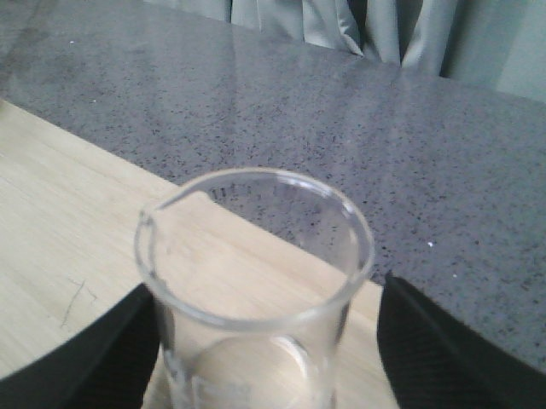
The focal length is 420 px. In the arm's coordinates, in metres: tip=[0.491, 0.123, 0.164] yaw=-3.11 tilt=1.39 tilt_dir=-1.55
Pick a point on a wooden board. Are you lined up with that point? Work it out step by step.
Wooden board: at (72, 198)
Spot straight below the gripper: (275, 366)
Offset right in the picture ~ -0.092 m
Offset up in the picture ~ 0.086 m
Picture right, in the arm's axes = (cos(yaw), sin(yaw)) = (cos(-3.11), sin(-3.11)) = (-1.000, -0.032)
Picture up, in the arm's axes = (-sin(yaw), cos(yaw)) = (0.032, -1.000)
Move = offset right * picture right + offset up * picture up = -0.092 * (-1.000, -0.032) + 0.086 * (0.032, -1.000) = (0.095, -0.083) m
Goal = tip + move = (0.491, 0.123) + (0.095, -0.083) = (0.586, 0.040) m
Distance to move = sqrt(0.095**2 + (-0.083)**2) = 0.126 m
Lined up (within 0.02 m)? 0.126 >= 0.02, so no
